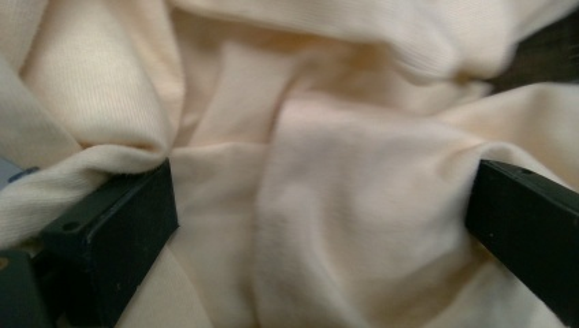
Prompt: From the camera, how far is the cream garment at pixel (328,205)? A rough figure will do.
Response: The distance between the lens and the cream garment at pixel (328,205) is 9 centimeters.

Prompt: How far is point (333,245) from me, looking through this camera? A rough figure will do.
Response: The estimated depth of point (333,245) from the camera is 9 centimeters.

